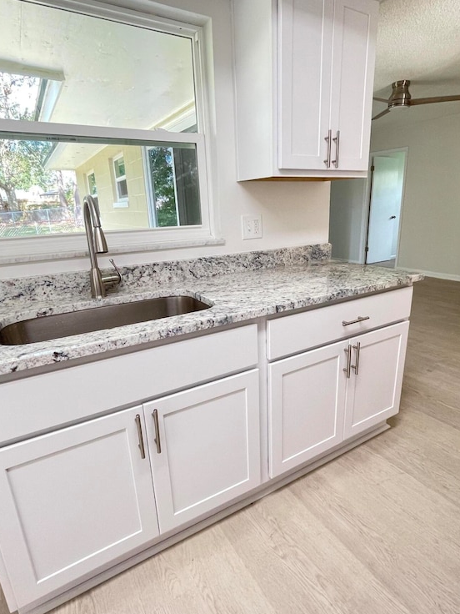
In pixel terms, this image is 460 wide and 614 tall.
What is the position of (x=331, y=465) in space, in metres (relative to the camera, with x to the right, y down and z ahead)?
(0.50, 0.78, 1.65)

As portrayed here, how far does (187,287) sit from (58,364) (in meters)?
0.73

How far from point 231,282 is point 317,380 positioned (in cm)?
59

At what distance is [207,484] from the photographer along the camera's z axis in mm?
1266

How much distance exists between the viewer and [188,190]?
176cm

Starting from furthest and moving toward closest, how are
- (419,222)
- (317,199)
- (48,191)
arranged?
(419,222) > (317,199) > (48,191)

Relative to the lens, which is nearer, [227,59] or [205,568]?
[205,568]

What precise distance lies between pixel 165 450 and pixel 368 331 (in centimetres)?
100

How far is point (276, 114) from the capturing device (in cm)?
143

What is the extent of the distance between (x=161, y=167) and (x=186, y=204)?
0.67 ft

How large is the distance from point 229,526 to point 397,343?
1123 millimetres

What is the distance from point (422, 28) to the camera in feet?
7.60

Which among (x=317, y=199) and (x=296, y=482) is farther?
(x=317, y=199)

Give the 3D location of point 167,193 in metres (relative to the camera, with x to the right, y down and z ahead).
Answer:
(-0.30, -0.55, 1.73)

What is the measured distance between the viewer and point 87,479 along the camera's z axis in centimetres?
103

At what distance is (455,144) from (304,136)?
15.5 ft

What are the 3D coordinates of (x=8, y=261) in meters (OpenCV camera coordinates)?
(-0.86, -0.17, 1.38)

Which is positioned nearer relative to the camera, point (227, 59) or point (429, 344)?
point (227, 59)

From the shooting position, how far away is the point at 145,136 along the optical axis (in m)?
1.60

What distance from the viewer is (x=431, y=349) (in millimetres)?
2858

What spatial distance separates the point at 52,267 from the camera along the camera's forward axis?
1.46 metres

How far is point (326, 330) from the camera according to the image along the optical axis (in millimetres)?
1387

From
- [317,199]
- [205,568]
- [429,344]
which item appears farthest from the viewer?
[429,344]
